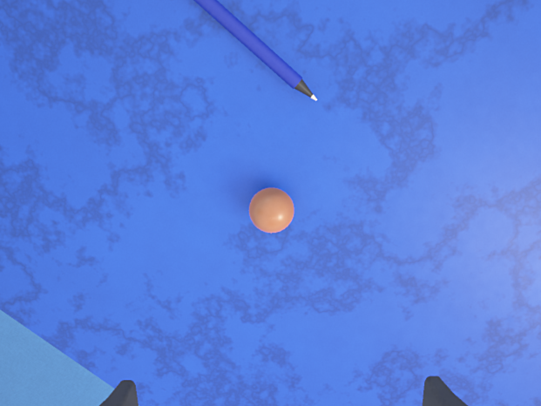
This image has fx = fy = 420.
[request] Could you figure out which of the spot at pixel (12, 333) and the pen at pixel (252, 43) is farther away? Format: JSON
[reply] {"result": "spot at pixel (12, 333)"}
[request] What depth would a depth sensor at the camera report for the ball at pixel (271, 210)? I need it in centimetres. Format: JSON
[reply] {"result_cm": 22.2}
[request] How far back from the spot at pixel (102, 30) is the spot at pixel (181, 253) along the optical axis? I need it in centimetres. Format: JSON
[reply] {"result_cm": 3.9}
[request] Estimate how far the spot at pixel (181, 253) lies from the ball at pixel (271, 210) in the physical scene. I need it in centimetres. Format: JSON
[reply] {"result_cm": 7.2}
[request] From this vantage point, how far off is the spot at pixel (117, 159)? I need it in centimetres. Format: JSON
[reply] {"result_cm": 24.1}
